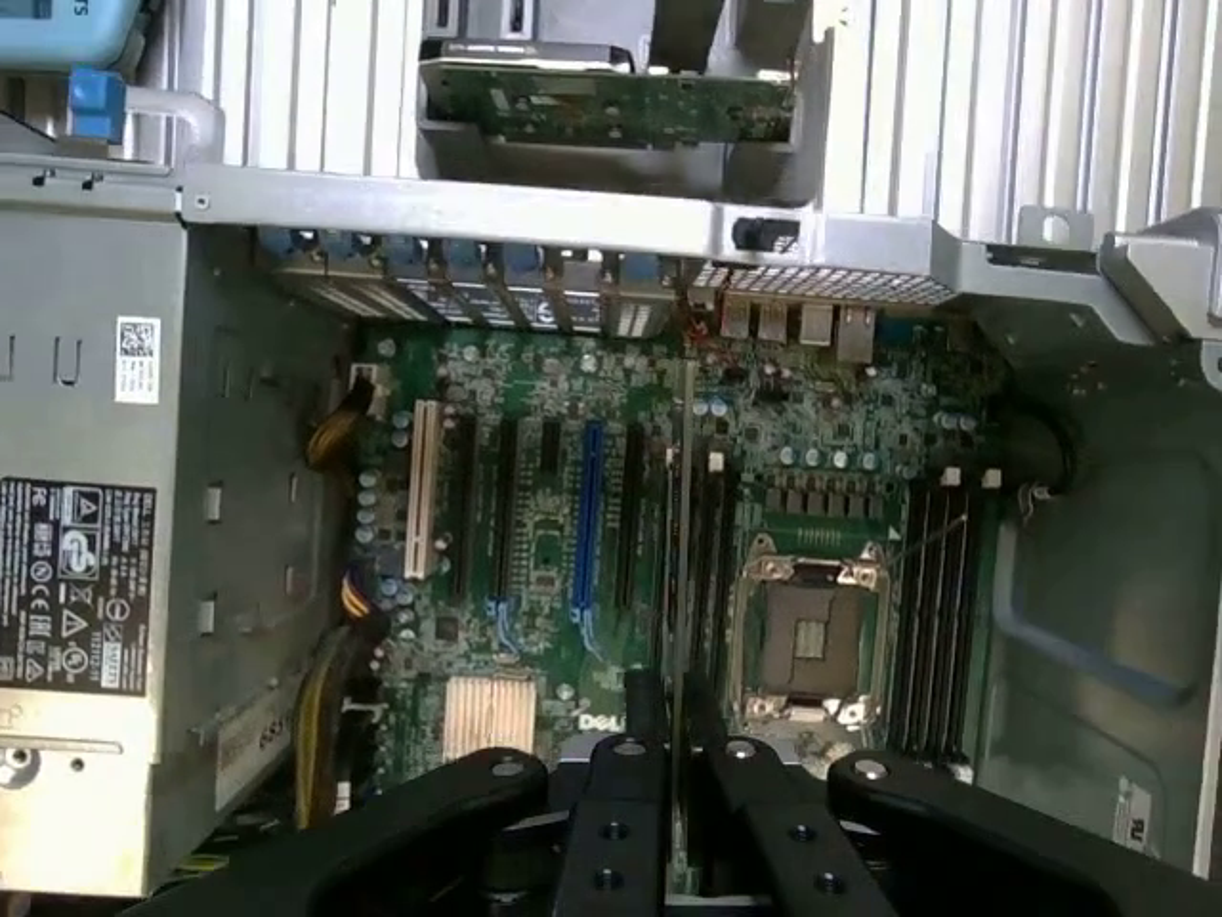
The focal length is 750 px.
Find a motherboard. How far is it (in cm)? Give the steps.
Location: (541, 472)
Opposite edges: (352, 555), (964, 546)
Size in pixels = √((964 − 352)² + (555 − 546)²) = 612 px
Real size ≈ 30.6 cm
Depth = focal length × real size ÷ size in pixels = 750 × 30.6 ÷ 612 = 37.5 cm
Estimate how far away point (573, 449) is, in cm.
37.3
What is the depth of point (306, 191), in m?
0.219
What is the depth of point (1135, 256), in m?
0.229
